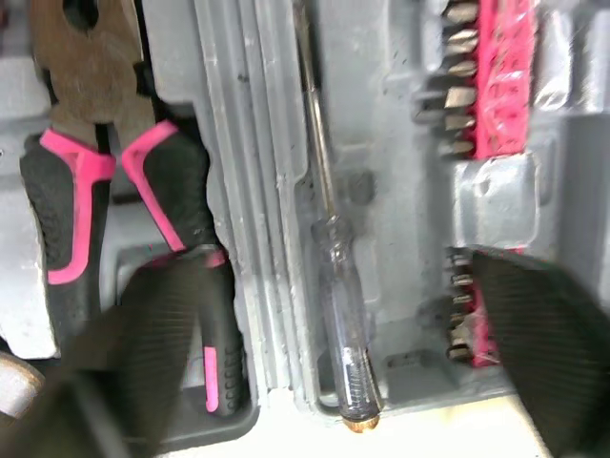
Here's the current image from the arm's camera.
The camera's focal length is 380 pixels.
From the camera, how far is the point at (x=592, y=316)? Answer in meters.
0.063m
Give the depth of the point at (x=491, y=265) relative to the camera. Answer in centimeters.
9.2cm
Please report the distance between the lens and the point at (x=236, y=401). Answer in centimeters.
13.2cm
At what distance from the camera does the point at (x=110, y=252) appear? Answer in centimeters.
11.9cm
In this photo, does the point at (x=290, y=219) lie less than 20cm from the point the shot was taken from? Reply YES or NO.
YES
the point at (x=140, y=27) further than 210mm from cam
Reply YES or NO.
NO
